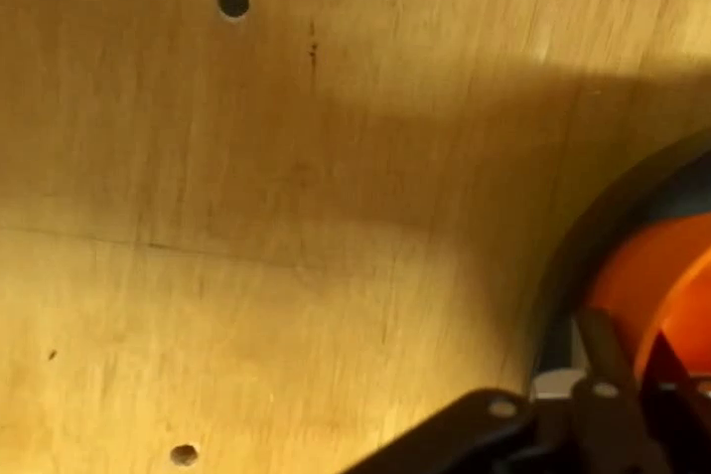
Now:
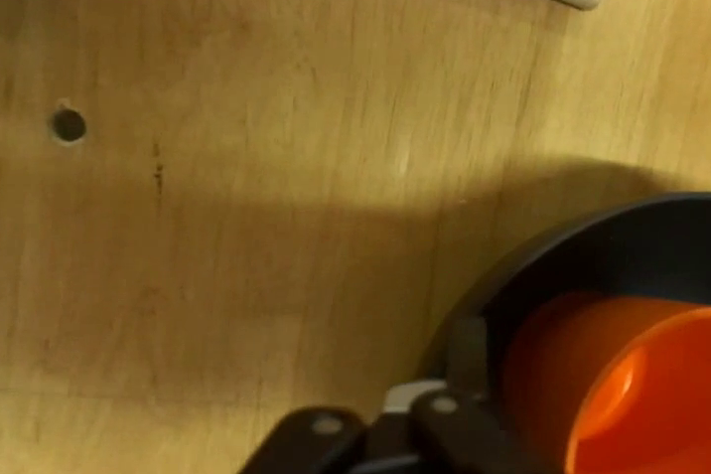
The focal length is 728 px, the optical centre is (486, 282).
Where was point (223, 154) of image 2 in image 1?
[373, 35]
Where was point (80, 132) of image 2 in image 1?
[244, 8]
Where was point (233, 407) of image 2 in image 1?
[370, 278]
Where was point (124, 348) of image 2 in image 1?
[277, 217]
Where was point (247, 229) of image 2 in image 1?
[391, 110]
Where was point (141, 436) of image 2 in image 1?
[289, 298]
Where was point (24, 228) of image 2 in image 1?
[193, 99]
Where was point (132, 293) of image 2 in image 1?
[286, 167]
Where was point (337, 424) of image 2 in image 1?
on the gripper
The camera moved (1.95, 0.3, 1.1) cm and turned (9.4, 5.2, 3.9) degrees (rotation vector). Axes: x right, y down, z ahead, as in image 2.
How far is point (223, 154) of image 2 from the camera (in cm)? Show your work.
Same point in image 1: (373, 35)
Lens distortion: small
Without the rotation = (373, 35) rotated by (-9.4, -5.2, -3.9) degrees = (298, 169)
Disparity in x = 298 − 223 = 75 px
Pixels from centre = 298 − 486 = -188 px
Depth = (focal length × move right − pixels from centre × move ahead) / disparity = (728 × 1.95 − (-188) × 1.1) / 75 = (1419.6 − (-206.8)) / 75 = 1626.4 / 75 = 21.7 cm
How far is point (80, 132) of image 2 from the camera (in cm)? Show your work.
Same point in image 1: (244, 8)
Lens distortion: small
Without the rotation = (244, 8) rotated by (-9.4, -5.2, -3.9) degrees = (167, 149)
Disparity in x = 167 − 80 = 87 px
Pixels from centre = 167 − 486 = -319 px
Depth = (focal length × move right − pixels from centre × move ahead) / disparity = (728 × 1.95 − (-319) × 1.1) / 87 = (1419.6 − (-350.9)) / 87 = 1770.5 / 87 = 20.4 cm
